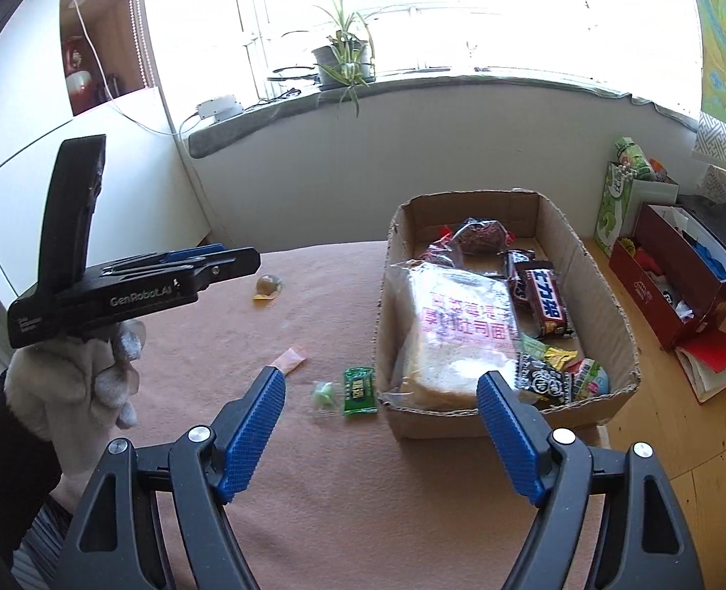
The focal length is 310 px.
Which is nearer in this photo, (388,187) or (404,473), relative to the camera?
(404,473)

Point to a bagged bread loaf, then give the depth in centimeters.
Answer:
(459, 332), 18.9 centimeters

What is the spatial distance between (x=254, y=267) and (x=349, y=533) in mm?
192

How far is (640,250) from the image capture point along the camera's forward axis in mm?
514

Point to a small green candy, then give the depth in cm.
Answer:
[325, 394], 23.2 cm

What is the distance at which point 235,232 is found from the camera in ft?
2.921

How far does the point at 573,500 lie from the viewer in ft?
0.145

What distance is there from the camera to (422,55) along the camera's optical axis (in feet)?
3.384

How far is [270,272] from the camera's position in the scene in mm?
395

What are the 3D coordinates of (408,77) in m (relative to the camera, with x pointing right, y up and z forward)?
(0.094, 0.482, 0.553)

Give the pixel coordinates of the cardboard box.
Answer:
(476, 425)

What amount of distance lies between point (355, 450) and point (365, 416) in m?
0.029

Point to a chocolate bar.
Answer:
(546, 302)

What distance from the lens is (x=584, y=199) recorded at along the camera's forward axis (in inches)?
25.23

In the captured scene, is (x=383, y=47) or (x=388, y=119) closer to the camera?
(x=388, y=119)

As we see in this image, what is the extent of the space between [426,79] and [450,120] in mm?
111

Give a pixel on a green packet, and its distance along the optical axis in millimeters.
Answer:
[360,390], 234 millimeters

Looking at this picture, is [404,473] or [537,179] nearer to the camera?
[404,473]

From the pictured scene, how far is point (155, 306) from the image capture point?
131 mm

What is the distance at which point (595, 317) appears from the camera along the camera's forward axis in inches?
7.50

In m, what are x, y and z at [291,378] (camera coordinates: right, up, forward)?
(-0.064, -0.074, 0.261)

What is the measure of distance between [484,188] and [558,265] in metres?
0.492
